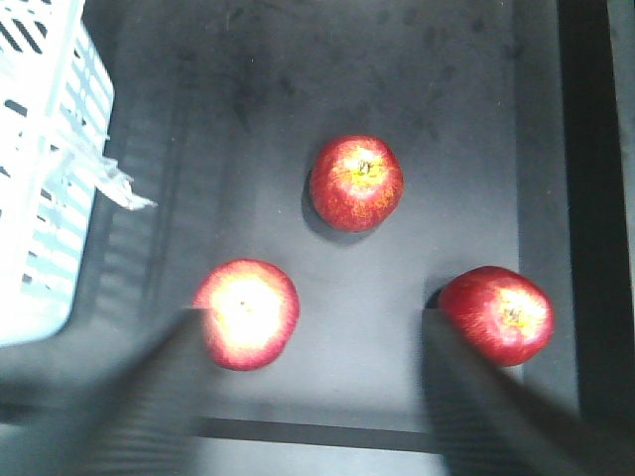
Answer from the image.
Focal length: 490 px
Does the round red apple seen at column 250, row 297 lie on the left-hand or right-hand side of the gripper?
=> left
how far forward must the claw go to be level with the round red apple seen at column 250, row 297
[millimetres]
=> about 192 mm
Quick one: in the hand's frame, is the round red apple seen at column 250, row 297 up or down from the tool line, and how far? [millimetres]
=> down: 98 mm
